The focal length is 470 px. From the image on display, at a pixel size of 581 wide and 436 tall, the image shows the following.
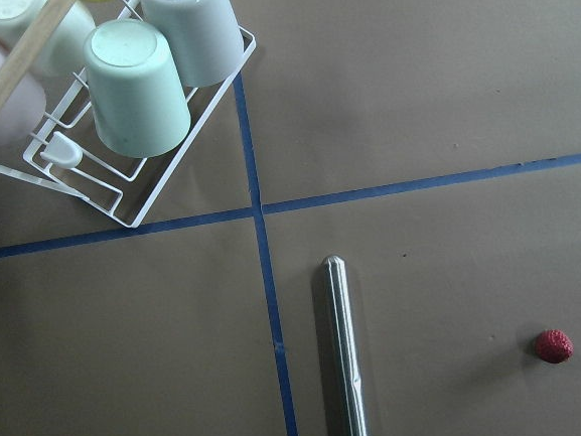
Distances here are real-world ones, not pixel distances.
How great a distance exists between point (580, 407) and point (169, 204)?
44.1cm

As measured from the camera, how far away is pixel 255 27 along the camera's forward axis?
48.1 centimetres

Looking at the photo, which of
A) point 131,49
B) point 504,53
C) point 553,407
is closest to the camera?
point 131,49

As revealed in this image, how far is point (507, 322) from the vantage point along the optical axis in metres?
0.444

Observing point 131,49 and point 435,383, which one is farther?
point 435,383

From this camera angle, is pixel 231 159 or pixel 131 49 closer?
pixel 131 49

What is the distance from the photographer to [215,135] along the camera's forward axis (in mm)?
471

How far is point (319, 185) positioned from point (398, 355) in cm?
18.1

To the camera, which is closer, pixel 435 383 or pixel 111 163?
pixel 435 383

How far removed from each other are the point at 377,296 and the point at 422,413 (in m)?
0.118

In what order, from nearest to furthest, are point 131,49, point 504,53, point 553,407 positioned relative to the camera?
point 131,49 → point 553,407 → point 504,53

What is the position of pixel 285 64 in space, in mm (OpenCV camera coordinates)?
(-5, -155, 476)

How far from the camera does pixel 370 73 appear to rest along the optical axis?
473mm

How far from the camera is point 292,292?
453 millimetres

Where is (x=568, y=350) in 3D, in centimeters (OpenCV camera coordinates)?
(25.0, 12.0, 41.3)

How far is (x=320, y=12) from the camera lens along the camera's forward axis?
1.577 ft

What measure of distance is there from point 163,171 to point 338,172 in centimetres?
17.3

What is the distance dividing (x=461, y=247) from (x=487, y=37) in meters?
0.215

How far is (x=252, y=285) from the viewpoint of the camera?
45.5cm

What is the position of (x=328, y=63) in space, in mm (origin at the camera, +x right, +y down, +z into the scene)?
(39, -156, 475)

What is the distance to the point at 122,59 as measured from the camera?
0.317 meters

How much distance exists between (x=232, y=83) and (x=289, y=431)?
1.132 feet

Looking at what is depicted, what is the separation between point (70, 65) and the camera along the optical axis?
1.303 feet
